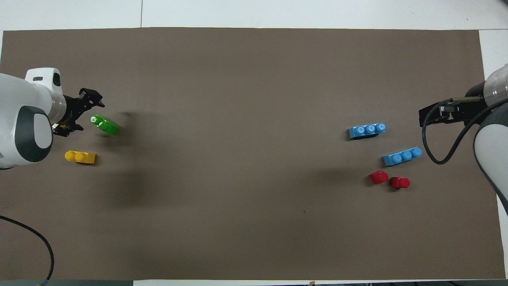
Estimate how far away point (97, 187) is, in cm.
84.1
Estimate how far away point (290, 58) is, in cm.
88.7
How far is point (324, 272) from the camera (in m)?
0.815
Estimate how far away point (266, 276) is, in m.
0.813
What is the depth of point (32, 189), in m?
0.844
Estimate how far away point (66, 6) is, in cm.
91.8
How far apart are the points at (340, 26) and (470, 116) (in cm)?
56.9
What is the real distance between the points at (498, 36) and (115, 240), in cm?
138.3
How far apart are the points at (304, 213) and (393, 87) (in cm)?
49.8
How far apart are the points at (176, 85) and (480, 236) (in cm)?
104.6
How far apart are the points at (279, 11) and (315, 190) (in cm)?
60.3
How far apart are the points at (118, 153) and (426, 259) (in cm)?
99.3
